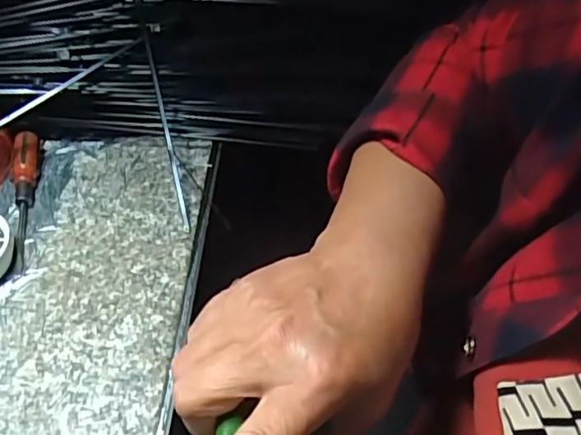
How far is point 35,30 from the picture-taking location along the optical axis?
50.2 cm

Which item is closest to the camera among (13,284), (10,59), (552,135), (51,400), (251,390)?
(251,390)

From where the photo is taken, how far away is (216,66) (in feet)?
1.722

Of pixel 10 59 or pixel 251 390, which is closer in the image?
pixel 251 390

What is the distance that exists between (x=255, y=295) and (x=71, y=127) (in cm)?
34.8

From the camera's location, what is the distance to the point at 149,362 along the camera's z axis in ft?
1.215

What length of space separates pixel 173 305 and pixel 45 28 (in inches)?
11.10

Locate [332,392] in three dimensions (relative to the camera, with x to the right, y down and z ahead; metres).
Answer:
(0.016, 0.069, 0.232)

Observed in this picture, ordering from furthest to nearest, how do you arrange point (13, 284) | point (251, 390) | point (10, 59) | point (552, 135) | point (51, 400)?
point (10, 59) → point (13, 284) → point (51, 400) → point (552, 135) → point (251, 390)

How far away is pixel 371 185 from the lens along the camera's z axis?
0.317m

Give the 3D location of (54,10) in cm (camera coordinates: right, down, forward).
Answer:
(-20.6, -18.1, 50.1)

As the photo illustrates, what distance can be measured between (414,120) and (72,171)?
0.319 metres

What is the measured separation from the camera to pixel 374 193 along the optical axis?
12.28 inches

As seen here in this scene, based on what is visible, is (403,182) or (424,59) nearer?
(403,182)

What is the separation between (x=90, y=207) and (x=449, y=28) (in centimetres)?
30.6

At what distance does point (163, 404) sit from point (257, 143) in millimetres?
252

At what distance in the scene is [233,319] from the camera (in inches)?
10.13

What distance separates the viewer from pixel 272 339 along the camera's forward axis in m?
0.241

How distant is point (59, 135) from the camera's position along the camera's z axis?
53.9 cm

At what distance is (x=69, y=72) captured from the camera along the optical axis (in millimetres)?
499

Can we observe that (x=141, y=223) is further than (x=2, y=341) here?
Yes

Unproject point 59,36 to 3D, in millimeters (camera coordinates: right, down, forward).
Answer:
(-203, -159, 504)

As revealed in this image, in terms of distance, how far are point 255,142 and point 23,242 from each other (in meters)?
0.212
